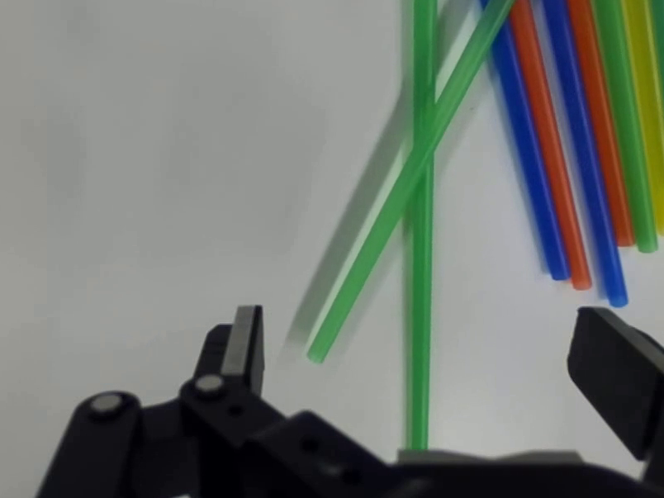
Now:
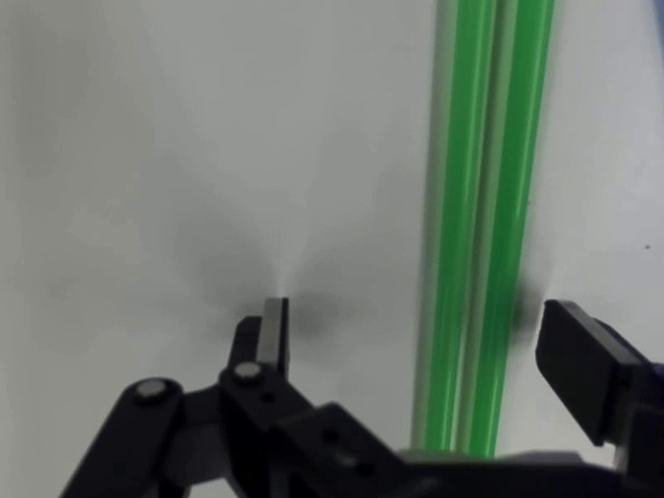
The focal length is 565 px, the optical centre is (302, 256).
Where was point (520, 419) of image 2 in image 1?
[445, 278]
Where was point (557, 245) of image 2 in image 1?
[486, 145]
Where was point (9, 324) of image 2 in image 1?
[75, 155]
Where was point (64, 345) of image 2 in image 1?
[116, 178]
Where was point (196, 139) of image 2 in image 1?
[245, 26]
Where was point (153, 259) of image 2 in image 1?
[197, 116]
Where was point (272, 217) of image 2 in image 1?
[290, 95]
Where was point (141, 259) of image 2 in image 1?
[188, 115]
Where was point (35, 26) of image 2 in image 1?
out of view
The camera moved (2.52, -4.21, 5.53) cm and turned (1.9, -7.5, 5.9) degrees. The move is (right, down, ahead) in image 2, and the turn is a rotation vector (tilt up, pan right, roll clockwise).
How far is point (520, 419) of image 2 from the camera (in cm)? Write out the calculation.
In image 1: (445, 278)
Lens distortion: small
With the camera's turn undone = (445, 278) rotated by (-1.9, 7.5, -5.9) degrees = (530, 279)
Disparity in y = 279 − 419 = -140 px
Pixels from centre = 279 − 256 = 23 px
Depth = (focal length × move down − pixels from centre × move ahead) / disparity = (565 × (-4.21) − 23 × 5.53) / (-140) = (-2378.65 − 127.19) / (-140) = -2505.84 / (-140) = 17.9 cm
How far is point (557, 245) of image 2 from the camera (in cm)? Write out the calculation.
In image 1: (486, 145)
Lens distortion: small
With the camera's turn undone = (486, 145) rotated by (-1.9, 7.5, -5.9) degrees = (558, 136)
Disparity in y = 136 − 245 = -109 px
Pixels from centre = 136 − 256 = -120 px
Depth = (focal length × move down − pixels from centre × move ahead) / disparity = (565 × (-4.21) − (-120) × 5.53) / (-109) = (-2378.65 − (-663.6)) / (-109) = -1715.05 / (-109) = 15.7 cm
